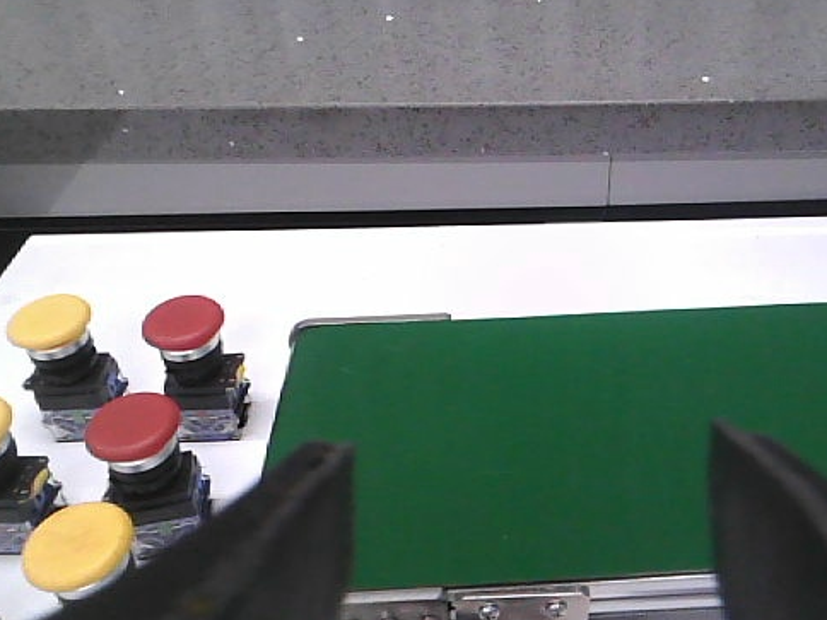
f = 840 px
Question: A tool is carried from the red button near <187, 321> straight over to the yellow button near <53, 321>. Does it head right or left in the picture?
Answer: Left

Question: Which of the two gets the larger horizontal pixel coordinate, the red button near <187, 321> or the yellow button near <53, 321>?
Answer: The red button

